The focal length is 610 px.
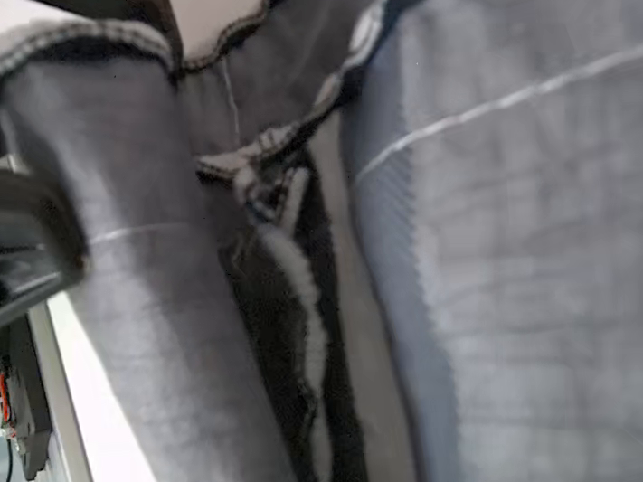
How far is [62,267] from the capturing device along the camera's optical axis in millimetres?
90

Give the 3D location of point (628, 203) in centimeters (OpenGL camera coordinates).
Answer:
(2.5, 0.3, -5.1)

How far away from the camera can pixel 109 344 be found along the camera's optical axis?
9.1 centimetres

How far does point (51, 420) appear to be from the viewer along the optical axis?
331 mm

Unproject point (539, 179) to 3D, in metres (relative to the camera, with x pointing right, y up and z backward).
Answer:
(0.019, 0.005, -0.056)

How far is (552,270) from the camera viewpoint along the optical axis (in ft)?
0.18

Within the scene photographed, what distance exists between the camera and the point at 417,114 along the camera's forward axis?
67 millimetres

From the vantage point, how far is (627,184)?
0.168ft

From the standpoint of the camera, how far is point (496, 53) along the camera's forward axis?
6.0cm

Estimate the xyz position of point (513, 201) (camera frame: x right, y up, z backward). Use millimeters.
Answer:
(18, 3, -58)

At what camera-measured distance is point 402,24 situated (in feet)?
0.23

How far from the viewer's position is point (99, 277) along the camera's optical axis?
0.300 feet
